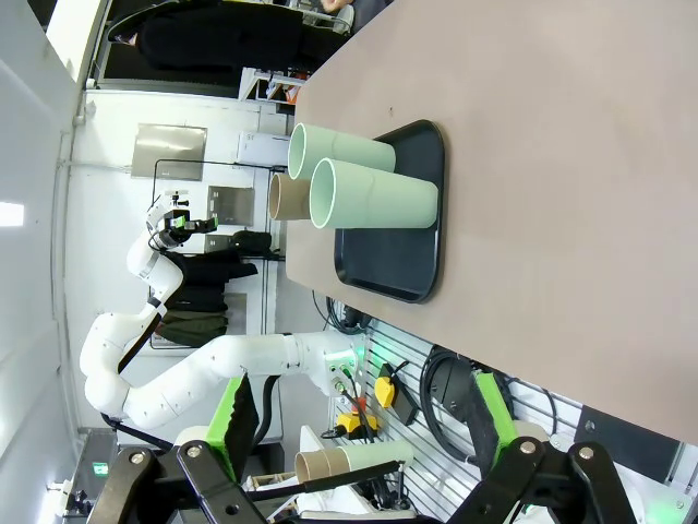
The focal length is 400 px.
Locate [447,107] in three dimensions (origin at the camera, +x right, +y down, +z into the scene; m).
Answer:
(0.133, -0.228, 0.501)

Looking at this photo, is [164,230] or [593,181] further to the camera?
[164,230]

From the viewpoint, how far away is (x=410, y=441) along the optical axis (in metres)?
0.817

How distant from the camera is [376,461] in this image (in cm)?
76.2

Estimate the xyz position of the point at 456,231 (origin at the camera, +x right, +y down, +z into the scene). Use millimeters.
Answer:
(134, -53, 489)

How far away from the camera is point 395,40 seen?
618 millimetres

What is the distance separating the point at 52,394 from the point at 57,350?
0.465 m

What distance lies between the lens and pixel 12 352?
2.177 m

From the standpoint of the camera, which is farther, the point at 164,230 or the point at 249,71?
the point at 249,71

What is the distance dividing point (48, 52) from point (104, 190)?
5.511 feet

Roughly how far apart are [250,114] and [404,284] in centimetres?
410.9

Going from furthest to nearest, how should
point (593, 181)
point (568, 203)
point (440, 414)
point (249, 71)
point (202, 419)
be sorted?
point (202, 419), point (249, 71), point (440, 414), point (568, 203), point (593, 181)

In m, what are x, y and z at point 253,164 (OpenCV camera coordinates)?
(-1.054, -1.184, 4.088)

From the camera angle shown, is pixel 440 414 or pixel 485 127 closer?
pixel 485 127

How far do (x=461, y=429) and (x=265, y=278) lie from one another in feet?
12.835

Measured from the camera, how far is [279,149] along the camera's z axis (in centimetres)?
416.0

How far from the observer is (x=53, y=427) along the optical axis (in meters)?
2.872

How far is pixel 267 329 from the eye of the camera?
4.482 meters

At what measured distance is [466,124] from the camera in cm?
46.7

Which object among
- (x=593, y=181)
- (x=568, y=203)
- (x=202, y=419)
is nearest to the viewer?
(x=593, y=181)

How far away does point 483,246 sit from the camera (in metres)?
0.443

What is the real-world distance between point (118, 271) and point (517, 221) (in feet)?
14.008

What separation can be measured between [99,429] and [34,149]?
3211 mm
